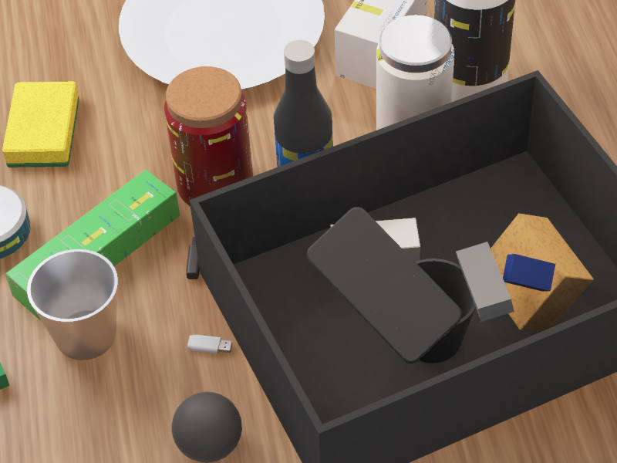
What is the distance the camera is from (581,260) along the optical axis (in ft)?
5.023

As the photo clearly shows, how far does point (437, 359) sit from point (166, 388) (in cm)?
27.2

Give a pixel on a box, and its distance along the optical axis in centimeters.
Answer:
(545,248), 143.2 centimeters

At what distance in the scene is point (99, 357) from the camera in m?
1.478

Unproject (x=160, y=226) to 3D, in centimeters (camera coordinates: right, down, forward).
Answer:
(-16.0, -0.5, 157.6)

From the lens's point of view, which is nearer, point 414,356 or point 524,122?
point 414,356

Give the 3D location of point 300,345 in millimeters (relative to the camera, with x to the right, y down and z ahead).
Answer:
(-8, 115, 1476)

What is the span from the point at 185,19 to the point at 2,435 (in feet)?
1.975

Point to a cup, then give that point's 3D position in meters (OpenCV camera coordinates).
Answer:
(76, 296), at (-0.238, 0.067, 1.496)

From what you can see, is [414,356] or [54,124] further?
[54,124]

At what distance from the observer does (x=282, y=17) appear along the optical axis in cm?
178.0

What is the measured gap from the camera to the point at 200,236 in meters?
1.461

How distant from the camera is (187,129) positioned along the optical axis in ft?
4.901

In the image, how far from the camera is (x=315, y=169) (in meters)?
1.490

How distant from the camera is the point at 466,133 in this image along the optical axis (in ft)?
5.115

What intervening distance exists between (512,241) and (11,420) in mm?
528

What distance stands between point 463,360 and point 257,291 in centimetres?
22.8

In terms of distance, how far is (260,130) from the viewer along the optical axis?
166.9cm
